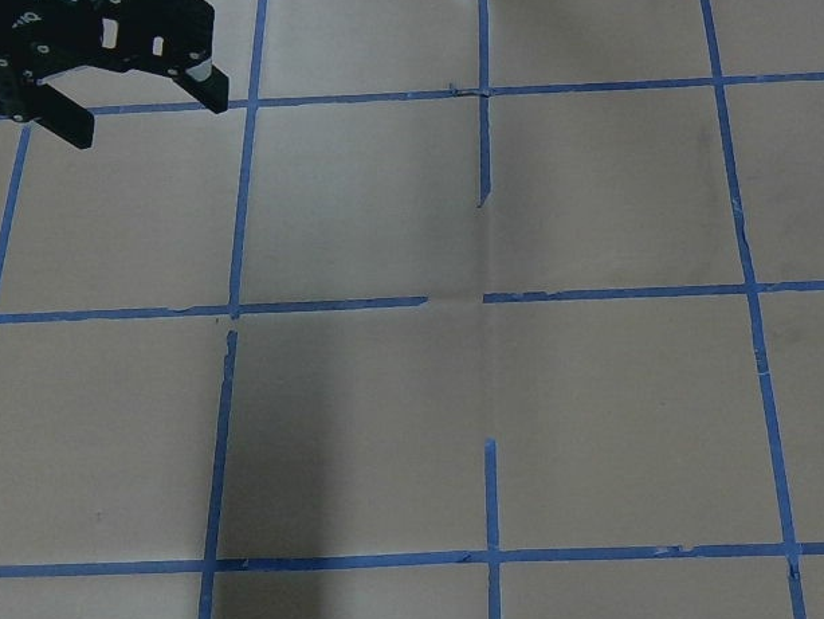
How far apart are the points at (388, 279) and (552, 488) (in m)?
0.253
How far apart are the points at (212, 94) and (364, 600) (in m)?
0.457
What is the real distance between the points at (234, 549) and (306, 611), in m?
0.084
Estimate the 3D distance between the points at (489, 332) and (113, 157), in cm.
44.3
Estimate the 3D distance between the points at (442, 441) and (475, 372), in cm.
7.1
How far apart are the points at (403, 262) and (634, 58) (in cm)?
33.4
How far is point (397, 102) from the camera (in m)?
0.985
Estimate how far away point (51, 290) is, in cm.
91.1
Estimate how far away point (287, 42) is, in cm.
102.9
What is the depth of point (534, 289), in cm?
88.6
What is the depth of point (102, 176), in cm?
96.6
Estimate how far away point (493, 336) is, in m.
0.866
